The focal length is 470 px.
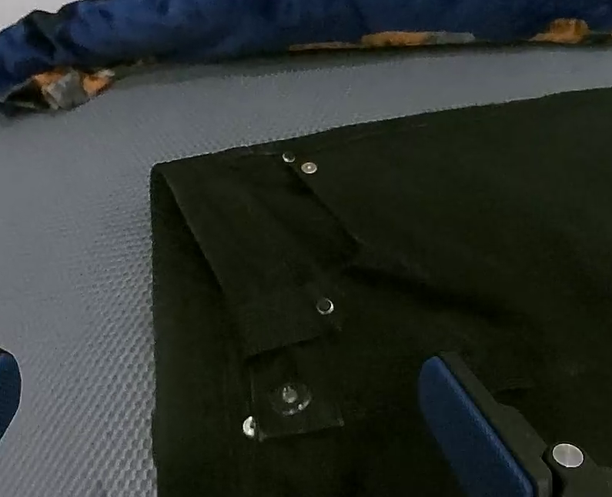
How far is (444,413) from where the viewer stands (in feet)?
0.33

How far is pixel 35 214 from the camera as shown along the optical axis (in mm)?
310

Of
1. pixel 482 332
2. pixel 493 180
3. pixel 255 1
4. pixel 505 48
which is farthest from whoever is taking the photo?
pixel 505 48

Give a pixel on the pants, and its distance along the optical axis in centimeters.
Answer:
(486, 308), 22.6 centimeters

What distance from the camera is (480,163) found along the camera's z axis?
0.29m

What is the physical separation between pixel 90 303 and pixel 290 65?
0.881 ft

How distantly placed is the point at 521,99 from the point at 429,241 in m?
0.19

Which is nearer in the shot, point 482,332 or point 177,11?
point 482,332

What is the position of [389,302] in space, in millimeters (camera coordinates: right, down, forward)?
(42, 27, 233)

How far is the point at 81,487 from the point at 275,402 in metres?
0.11

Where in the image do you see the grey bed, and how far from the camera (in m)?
[31, 231], 0.299 m

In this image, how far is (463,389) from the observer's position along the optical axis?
0.10 meters

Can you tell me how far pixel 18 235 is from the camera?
0.30 metres

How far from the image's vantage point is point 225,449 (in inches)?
7.73

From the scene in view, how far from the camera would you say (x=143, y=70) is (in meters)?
0.41

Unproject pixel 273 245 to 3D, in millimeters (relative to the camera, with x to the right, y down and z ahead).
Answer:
(-17, -1, 254)

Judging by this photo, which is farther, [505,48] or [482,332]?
[505,48]

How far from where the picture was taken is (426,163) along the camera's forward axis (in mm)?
293

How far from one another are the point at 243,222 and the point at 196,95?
177 mm
